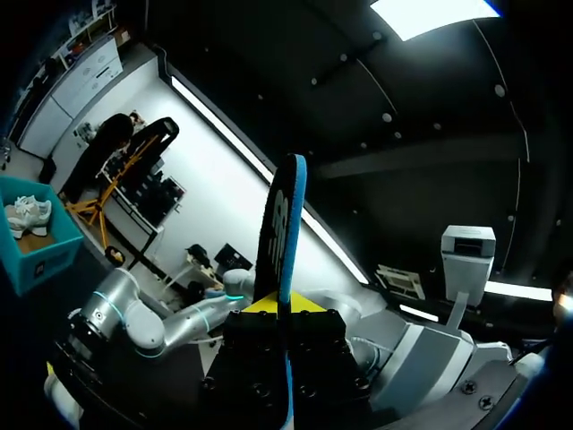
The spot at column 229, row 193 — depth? 3044 millimeters
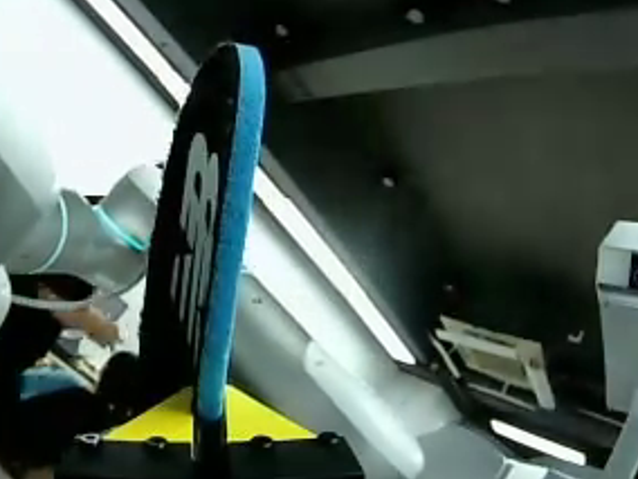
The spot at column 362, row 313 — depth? 4496 millimeters
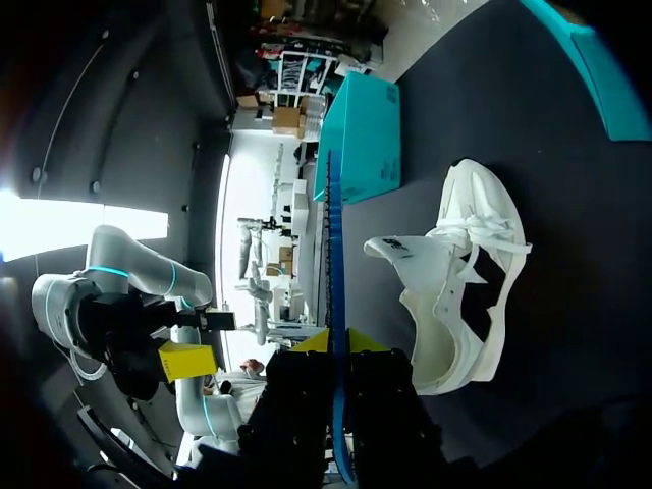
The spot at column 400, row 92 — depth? 422 millimeters
